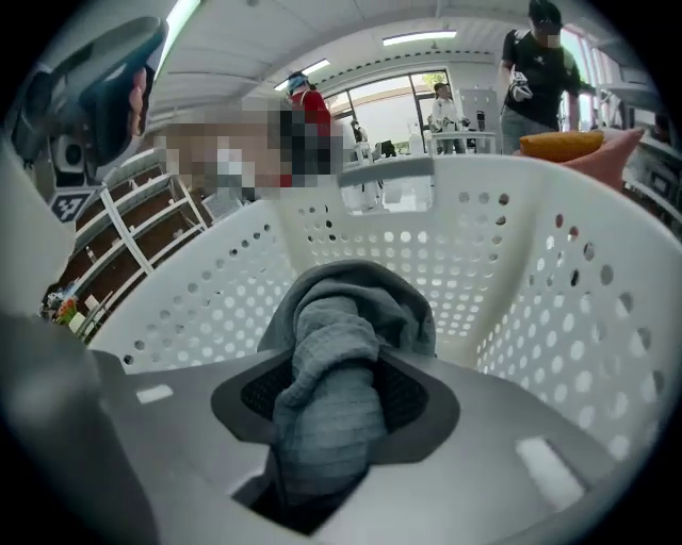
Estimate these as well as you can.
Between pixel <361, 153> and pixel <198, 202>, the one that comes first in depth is pixel <361, 153>.
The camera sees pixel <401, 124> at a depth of 324cm.
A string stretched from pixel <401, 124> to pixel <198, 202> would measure 498cm.
